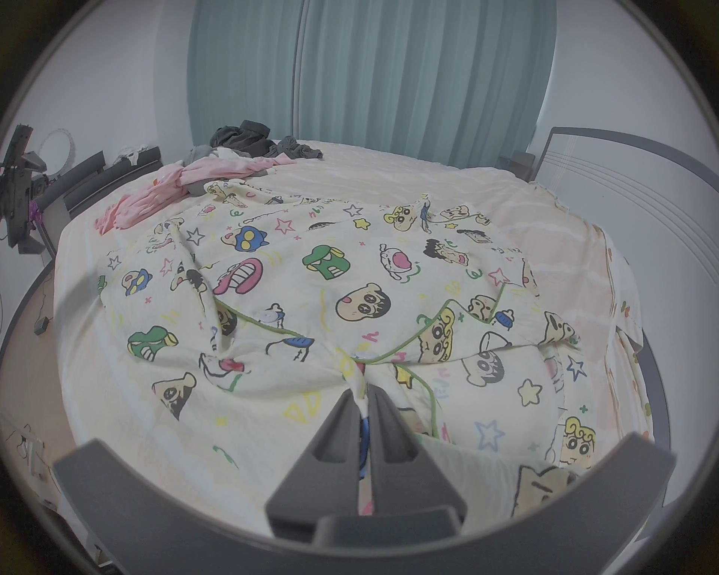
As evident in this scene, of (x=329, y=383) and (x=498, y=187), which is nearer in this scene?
(x=329, y=383)

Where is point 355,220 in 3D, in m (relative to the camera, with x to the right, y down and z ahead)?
(-0.005, -0.091, 0.251)

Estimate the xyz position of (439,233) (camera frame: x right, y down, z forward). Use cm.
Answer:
(11.6, -8.0, 26.5)

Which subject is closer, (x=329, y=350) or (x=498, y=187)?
(x=329, y=350)

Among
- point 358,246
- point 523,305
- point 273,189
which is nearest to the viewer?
point 523,305

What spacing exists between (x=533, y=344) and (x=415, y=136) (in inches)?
58.05

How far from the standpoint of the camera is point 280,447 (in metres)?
0.076

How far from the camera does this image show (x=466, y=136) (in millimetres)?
1007

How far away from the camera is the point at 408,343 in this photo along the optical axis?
0.401ft

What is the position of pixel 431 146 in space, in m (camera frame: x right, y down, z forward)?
(0.500, -0.977, 1.113)

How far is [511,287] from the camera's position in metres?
0.161

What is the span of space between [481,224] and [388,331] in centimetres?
25.8

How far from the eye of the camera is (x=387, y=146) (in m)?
1.193

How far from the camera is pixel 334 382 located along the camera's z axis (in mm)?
92

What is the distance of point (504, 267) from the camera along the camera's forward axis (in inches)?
7.33

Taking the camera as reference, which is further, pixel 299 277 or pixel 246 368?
pixel 299 277

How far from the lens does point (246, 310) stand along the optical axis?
5.67 inches

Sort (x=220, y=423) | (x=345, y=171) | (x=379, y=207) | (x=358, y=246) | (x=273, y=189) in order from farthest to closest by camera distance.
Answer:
1. (x=345, y=171)
2. (x=273, y=189)
3. (x=379, y=207)
4. (x=358, y=246)
5. (x=220, y=423)

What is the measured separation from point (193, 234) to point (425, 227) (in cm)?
32.6

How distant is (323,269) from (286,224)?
0.346ft

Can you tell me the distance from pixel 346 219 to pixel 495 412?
0.267 meters

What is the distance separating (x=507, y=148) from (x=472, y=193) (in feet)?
3.965

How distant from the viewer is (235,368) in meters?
0.089
